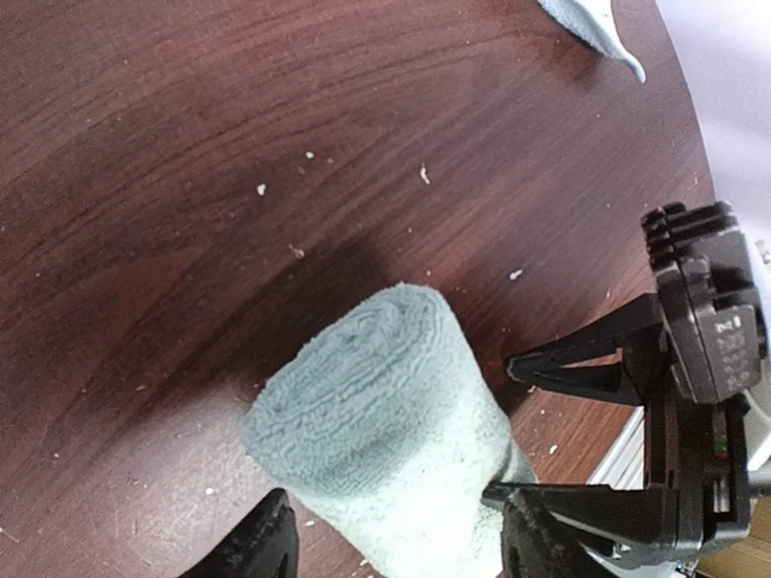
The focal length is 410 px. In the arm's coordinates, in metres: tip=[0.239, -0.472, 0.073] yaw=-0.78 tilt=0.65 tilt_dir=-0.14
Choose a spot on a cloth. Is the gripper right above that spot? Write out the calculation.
Cloth: pixel (381, 426)
Where the gripper would land: (371, 486)
Error right in the image ≈ 0.003 m
Error up in the image ≈ 0.018 m
Image right, in the arm's axes = (cos(yaw), sin(yaw)) = (cos(-0.78), sin(-0.78)) = (0.711, -0.703)
Image up, in the arm's axes = (-sin(yaw), cos(yaw)) = (0.703, 0.711)
Move = error right × image right + error up × image up = 0.003 × (0.711, -0.703) + 0.018 × (0.703, 0.711) = (0.015, 0.011) m
Target = tip + move = (0.239, -0.472) + (0.015, 0.011) = (0.254, -0.461) m
Distance to move = √(0.015² + 0.011²) = 0.019 m
Lined up (within 0.02 m)? 0.019 < 0.02, so yes
